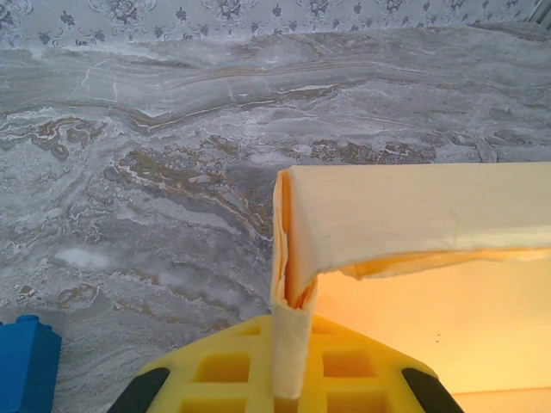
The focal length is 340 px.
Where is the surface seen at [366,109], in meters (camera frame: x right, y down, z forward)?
(0.089, -0.100, 0.345)

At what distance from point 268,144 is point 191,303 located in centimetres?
15.1

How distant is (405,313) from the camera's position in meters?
0.107

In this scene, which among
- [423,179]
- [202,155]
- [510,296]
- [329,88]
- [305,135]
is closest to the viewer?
[423,179]

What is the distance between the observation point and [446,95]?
381mm

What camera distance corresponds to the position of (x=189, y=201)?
9.89 inches

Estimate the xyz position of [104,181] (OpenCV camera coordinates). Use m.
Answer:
(-0.131, -0.019, 0.252)

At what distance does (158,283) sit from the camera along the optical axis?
8.33 inches

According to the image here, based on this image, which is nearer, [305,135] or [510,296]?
[510,296]

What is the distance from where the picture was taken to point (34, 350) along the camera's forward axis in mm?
156

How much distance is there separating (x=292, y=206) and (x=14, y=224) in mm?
236

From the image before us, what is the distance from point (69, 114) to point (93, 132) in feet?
0.105

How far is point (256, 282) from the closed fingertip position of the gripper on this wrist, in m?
0.129

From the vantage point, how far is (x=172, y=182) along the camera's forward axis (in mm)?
259

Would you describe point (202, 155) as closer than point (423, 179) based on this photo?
No

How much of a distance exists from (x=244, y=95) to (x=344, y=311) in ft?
0.911

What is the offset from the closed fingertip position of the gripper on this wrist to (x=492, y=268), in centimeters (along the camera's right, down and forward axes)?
(6.5, -1.6, 1.1)

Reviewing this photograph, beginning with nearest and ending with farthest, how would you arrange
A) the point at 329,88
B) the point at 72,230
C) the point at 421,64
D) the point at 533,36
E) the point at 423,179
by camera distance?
the point at 423,179 < the point at 72,230 < the point at 329,88 < the point at 421,64 < the point at 533,36

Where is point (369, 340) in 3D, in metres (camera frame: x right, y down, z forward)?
(0.020, 0.030, 0.075)

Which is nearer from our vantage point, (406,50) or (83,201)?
(83,201)

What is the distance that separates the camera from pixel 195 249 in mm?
229

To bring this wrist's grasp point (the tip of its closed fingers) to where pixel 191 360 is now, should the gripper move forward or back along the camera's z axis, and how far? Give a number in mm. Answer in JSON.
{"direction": "back", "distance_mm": 27}

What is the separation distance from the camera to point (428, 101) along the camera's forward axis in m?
0.368

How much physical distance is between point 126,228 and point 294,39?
12.23 inches

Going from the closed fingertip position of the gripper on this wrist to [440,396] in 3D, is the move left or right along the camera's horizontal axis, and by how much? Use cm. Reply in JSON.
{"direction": "right", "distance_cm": 2.5}

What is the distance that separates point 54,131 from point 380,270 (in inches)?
12.16

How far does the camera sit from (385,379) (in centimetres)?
6.0
